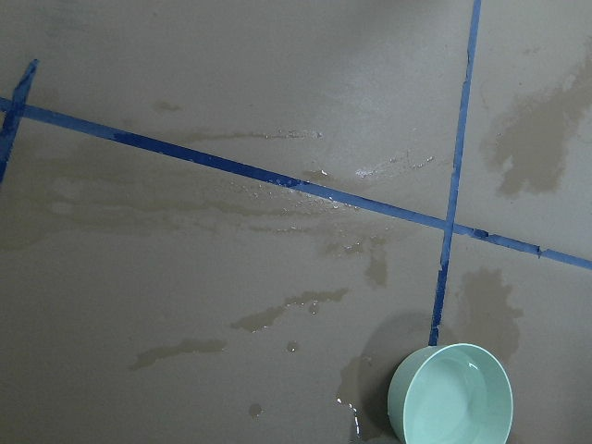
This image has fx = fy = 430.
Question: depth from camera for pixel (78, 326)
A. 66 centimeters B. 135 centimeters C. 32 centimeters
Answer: C

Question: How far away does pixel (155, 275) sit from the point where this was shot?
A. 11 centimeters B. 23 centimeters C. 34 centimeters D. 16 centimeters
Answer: C

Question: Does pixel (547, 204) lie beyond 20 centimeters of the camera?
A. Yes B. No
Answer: A

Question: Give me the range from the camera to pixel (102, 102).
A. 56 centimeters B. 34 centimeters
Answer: B

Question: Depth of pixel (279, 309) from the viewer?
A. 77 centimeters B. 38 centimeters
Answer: B

